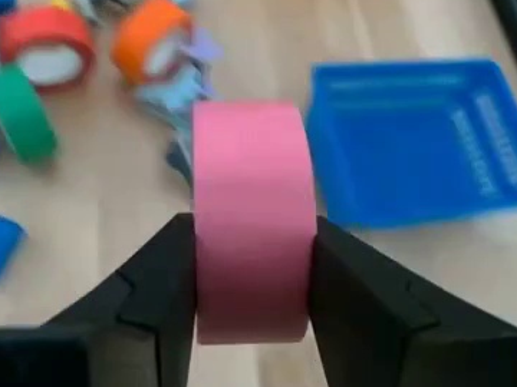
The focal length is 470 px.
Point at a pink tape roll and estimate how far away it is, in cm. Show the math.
Position in the image: (252, 161)
Opposite edges: (254, 103), (254, 341)
Apparent span = 341 − 103 = 238 px
True span ≈ 5.4 cm
Distance from the camera = focal length × true span / apparent span = 470 × 5.4 / 238 = 10.7 cm
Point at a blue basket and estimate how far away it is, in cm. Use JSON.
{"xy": [428, 158], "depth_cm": 36.7}
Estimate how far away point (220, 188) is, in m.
0.10
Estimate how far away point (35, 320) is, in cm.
27.4
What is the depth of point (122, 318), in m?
0.06
